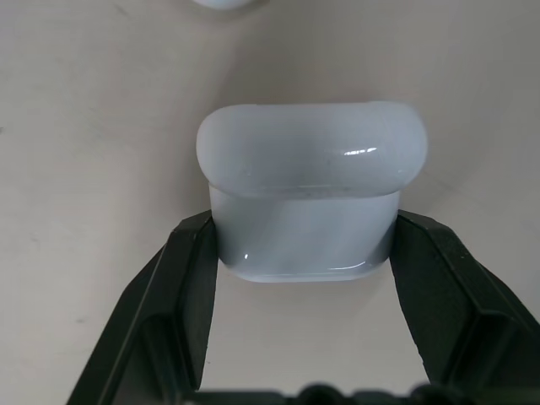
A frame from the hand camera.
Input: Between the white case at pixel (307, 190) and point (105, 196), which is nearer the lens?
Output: The white case at pixel (307, 190)
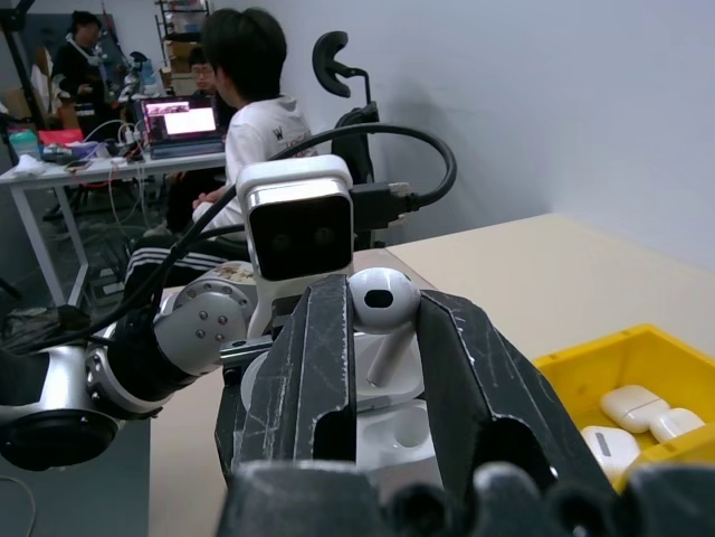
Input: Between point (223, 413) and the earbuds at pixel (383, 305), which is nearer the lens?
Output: The earbuds at pixel (383, 305)
